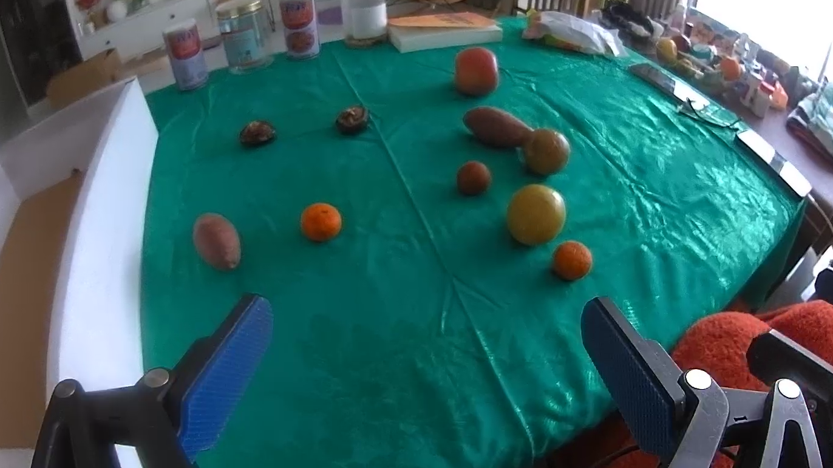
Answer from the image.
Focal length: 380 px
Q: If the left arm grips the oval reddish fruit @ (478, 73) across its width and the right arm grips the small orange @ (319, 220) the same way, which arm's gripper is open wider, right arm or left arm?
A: left arm
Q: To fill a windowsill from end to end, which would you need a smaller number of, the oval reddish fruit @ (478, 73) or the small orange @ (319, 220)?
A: the oval reddish fruit
